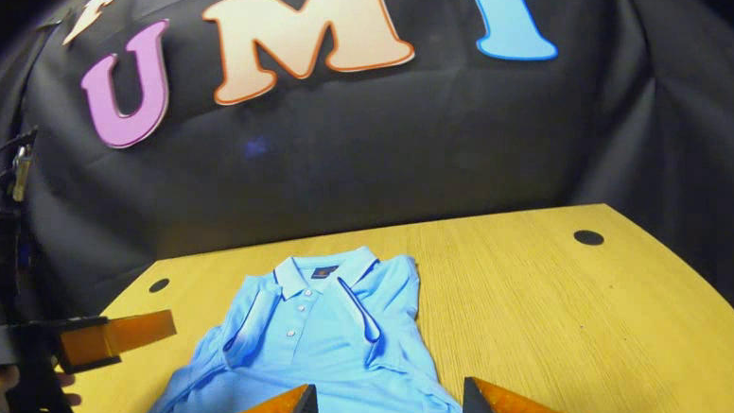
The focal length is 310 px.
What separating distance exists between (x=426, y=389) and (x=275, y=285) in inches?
11.97

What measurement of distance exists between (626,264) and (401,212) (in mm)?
420

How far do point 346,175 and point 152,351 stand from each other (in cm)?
47.6

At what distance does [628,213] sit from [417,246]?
0.577 meters

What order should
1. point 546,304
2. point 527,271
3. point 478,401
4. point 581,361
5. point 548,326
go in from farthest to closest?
point 527,271 > point 546,304 > point 548,326 > point 581,361 > point 478,401

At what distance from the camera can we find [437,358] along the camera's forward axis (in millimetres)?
260

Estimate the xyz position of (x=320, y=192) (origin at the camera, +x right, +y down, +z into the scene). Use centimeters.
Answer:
(-8.8, -3.2, 56.6)

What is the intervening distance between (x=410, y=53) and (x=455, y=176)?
272mm

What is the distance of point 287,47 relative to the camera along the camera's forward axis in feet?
1.509

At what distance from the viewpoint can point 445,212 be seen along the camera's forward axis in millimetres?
576

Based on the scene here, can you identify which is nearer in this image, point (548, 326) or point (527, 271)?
point (548, 326)

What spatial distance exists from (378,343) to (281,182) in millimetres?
390

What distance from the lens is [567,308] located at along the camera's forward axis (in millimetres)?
283

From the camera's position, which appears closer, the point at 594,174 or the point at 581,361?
the point at 581,361

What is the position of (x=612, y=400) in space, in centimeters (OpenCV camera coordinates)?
(22.6, 18.6, 14.8)

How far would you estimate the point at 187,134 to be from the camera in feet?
1.665

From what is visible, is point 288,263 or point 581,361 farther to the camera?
point 288,263

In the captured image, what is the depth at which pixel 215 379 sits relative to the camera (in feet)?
0.864

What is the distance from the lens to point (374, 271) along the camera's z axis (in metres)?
0.415

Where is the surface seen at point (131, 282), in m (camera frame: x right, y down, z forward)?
(-0.640, 0.187, 0.602)

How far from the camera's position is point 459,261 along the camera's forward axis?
0.432 m

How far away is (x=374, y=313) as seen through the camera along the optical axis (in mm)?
336

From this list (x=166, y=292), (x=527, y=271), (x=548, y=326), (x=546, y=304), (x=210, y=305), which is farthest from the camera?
(x=166, y=292)
